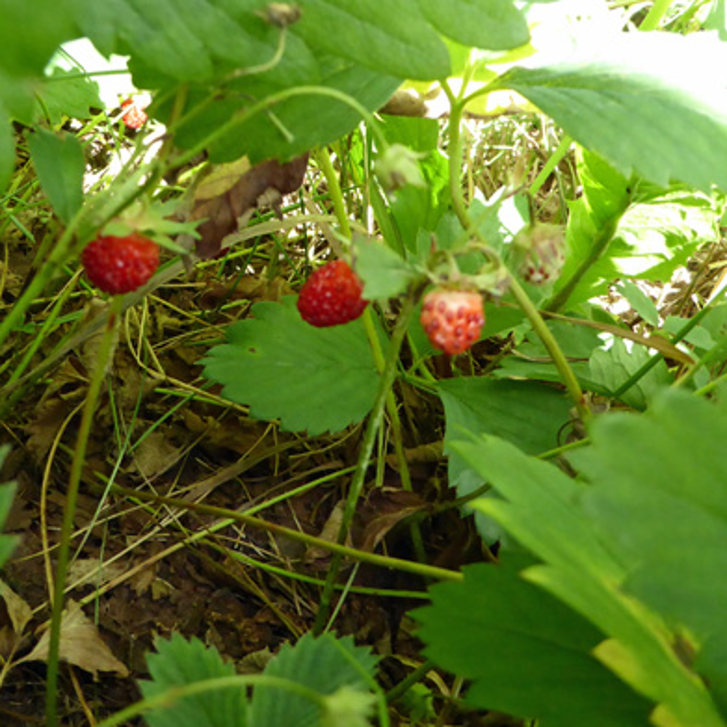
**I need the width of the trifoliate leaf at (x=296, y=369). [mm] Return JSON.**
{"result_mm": 26}

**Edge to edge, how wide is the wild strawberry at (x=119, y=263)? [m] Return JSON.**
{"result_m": 0.011}

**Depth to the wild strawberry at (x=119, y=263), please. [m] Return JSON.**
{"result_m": 0.204}

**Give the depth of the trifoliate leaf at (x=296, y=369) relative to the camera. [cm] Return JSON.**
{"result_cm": 27.3}

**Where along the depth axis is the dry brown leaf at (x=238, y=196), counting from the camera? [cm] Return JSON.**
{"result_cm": 25.0}

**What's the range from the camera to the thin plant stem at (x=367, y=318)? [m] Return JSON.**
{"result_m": 0.258}

